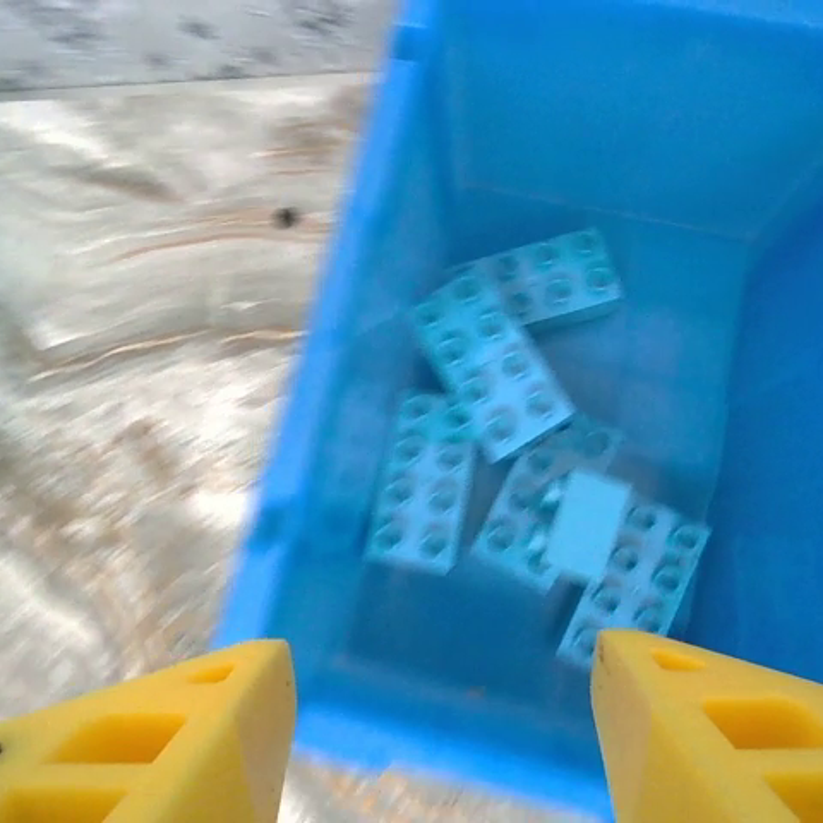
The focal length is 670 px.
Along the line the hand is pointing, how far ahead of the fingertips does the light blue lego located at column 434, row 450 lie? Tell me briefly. About 15.1 centimetres along the axis.
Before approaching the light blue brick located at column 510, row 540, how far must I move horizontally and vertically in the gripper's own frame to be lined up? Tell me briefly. Move the gripper 2.6 centimetres right and 7.1 centimetres down.
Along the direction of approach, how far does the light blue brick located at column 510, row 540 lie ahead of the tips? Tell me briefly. That'd be 12.7 centimetres.
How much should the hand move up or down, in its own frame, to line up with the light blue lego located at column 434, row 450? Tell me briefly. You'd move 4.7 centimetres down.
